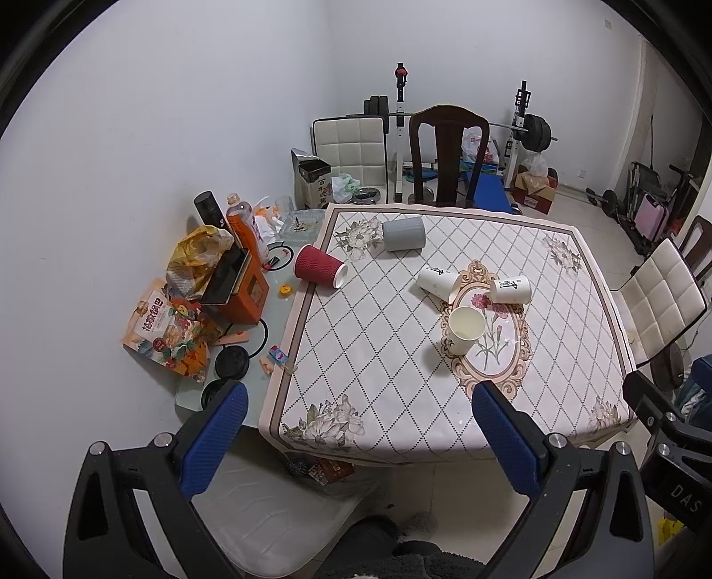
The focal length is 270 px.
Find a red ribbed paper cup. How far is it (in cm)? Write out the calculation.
Position in the image: (315, 266)
Edges: (315, 283), (326, 253)
Size in the image = √((326 − 315)² + (283 − 253)²) = 32 px
Actual size ≈ 7.5 cm
Distance = focal length × actual size / size in the image = 270 × 7.5 / 32 = 63.3 cm
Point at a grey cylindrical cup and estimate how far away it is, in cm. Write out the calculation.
Position in the image: (401, 234)
Edges: (383, 236), (425, 231)
Size in the image = √((425 − 383)² + (236 − 231)²) = 42 px
Actual size ≈ 10.9 cm
Distance = focal length × actual size / size in the image = 270 × 10.9 / 42 = 70.1 cm
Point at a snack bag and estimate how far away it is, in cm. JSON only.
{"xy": [169, 328], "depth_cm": 47.7}
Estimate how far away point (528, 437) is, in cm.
7.0
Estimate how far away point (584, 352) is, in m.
0.494
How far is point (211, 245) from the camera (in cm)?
58.3
